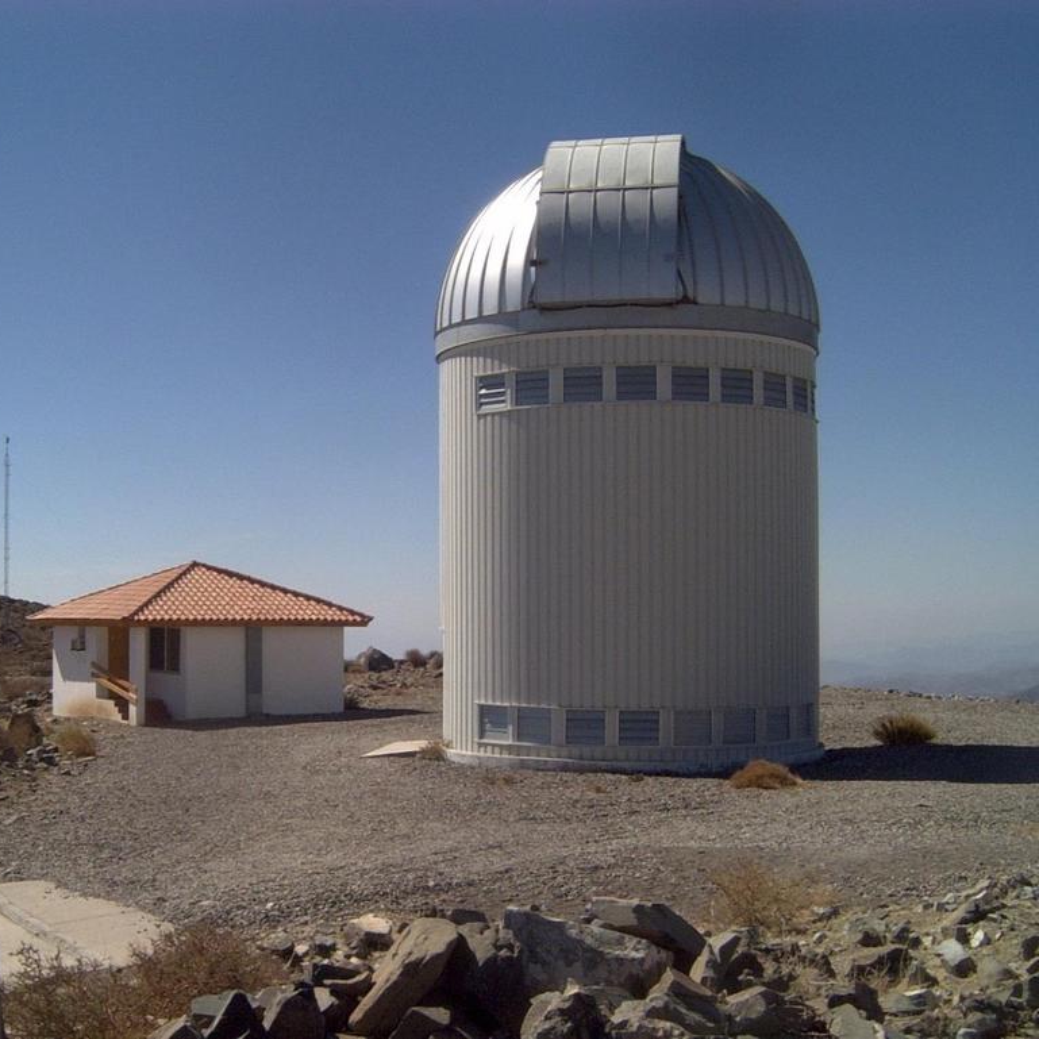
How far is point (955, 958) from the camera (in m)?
7.480
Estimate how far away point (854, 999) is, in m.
6.941
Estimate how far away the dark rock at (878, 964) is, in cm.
759.8
